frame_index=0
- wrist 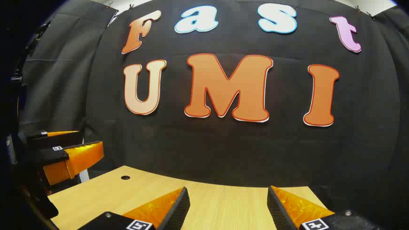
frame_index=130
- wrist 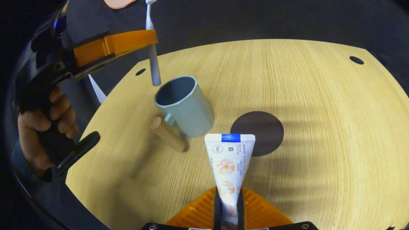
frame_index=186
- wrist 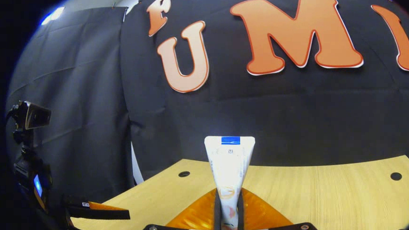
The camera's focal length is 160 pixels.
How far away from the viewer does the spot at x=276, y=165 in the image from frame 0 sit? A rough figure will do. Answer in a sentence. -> The spot at x=276, y=165 in the image from frame 0 sits 58 cm from the camera.
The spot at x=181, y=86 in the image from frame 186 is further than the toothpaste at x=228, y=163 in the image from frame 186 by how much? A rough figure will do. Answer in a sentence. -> From the camera, the spot at x=181, y=86 in the image from frame 186 is more distant than the toothpaste at x=228, y=163 in the image from frame 186 by 53 cm.
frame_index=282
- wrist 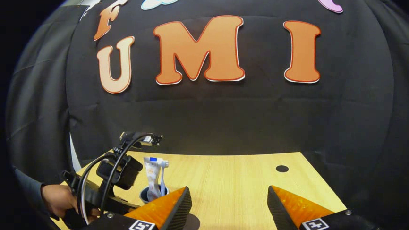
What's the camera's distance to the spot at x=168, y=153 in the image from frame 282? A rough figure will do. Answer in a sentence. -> The distance from the camera to the spot at x=168, y=153 in the image from frame 282 is 74 cm.
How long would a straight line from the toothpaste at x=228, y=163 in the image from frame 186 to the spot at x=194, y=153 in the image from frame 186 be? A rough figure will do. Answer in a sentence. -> Going straight from the toothpaste at x=228, y=163 in the image from frame 186 to the spot at x=194, y=153 in the image from frame 186 covers 67 cm.
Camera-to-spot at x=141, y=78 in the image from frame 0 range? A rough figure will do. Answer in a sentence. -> The spot at x=141, y=78 in the image from frame 0 has a depth from the camera of 74 cm.
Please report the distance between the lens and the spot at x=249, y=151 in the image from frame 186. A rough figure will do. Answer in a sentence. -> The range from the camera to the spot at x=249, y=151 in the image from frame 186 is 12 cm.
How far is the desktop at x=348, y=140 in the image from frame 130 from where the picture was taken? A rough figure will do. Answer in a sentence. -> The range from the camera to the desktop at x=348, y=140 in the image from frame 130 is 16 cm.
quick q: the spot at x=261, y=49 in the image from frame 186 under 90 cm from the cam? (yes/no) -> Yes
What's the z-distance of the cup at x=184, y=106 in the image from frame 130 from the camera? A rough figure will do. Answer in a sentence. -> Measured from the camera, the cup at x=184, y=106 in the image from frame 130 is 22 cm away.
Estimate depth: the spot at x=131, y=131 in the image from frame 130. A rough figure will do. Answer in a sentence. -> From the lens, the spot at x=131, y=131 in the image from frame 130 is about 37 cm away.
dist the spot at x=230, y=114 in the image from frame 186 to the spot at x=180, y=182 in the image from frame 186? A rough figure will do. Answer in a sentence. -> As the crow flies, the spot at x=230, y=114 in the image from frame 186 to the spot at x=180, y=182 in the image from frame 186 is 37 cm.
